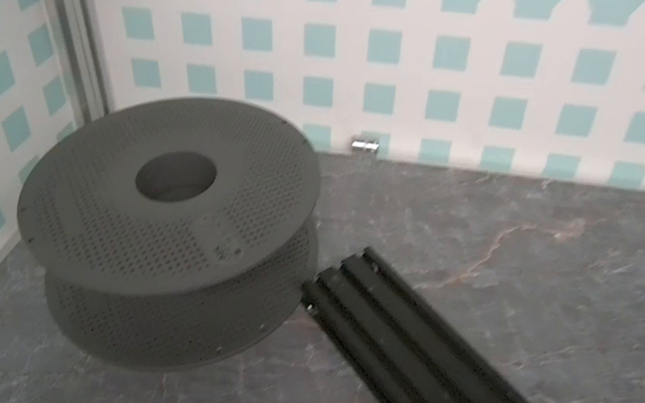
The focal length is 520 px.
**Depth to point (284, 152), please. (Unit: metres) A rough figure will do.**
About 0.38 m

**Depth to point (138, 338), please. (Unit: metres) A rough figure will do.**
About 0.33 m

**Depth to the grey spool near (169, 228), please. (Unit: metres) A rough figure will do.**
About 0.32 m

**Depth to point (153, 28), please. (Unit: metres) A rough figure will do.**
About 0.49 m

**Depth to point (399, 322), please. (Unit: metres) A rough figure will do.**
About 0.33 m

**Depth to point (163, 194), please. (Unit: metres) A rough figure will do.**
About 0.38 m

